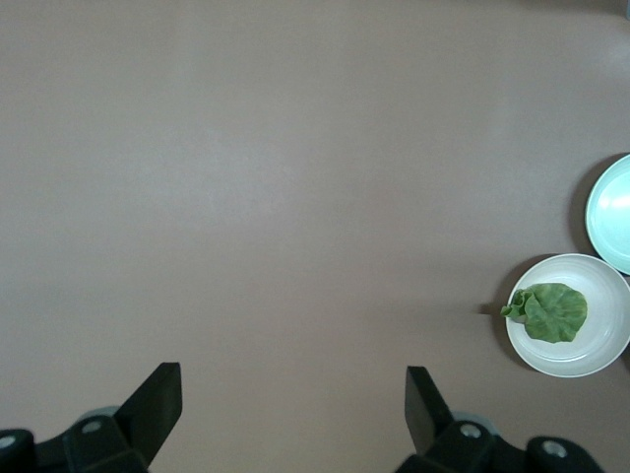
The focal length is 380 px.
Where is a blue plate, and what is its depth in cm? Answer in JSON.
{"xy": [608, 199], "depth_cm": 59.1}
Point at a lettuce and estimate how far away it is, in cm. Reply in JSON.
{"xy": [552, 309], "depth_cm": 60.0}
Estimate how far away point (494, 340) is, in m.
0.62
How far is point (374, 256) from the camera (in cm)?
62.8
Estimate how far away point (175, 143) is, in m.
0.63
